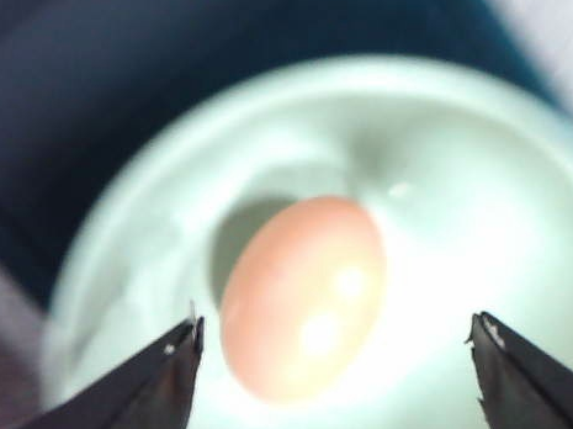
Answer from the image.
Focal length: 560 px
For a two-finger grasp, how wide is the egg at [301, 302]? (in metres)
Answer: 0.043
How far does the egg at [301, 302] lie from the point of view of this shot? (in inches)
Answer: 5.8
